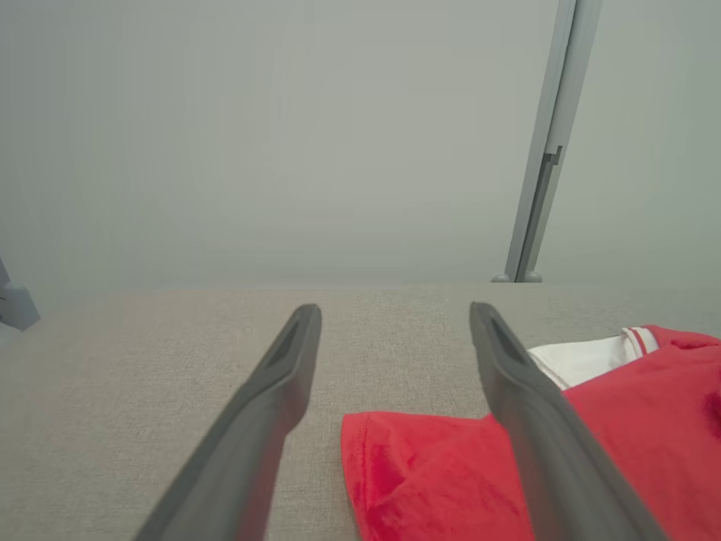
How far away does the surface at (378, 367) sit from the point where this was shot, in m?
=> 0.309 metres.
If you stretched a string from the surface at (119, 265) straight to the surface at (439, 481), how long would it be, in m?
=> 0.714 metres.
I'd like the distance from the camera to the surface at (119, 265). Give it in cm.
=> 71.4 centimetres.
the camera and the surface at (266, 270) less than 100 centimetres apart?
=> Yep.
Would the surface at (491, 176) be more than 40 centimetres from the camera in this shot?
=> Yep.
